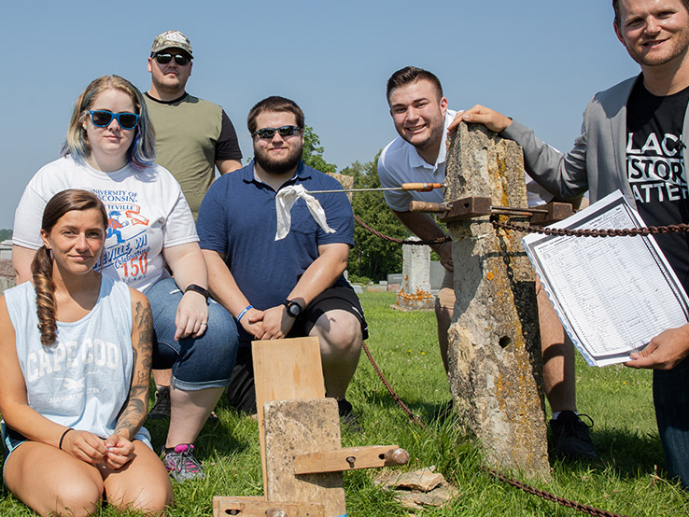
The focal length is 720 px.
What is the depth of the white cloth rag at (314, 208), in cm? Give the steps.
Endpoints: (276, 230), (336, 230)
True size ≈ 30.0 cm
Apparent size = 336 − 276 = 60 px
Distance = focal length × true size / apparent size = 720 × 30.0 / 60 = 360.0 cm
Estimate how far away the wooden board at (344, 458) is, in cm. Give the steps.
Endpoints: (293, 464), (408, 453)
True size ≈ 35.5 cm
Apparent size = √((408 − 293)² + (464 − 453)²) = 116 px
Distance = focal length × true size / apparent size = 720 × 35.5 / 116 = 220.3 cm
